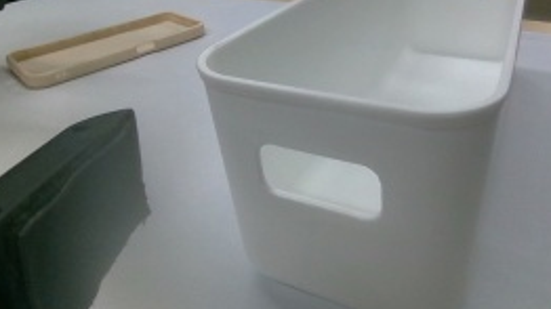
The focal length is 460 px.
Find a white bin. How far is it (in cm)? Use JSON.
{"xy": [358, 85], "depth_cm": 30.0}
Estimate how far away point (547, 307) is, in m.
0.177
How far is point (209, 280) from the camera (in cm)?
19.2
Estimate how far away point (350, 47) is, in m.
0.275
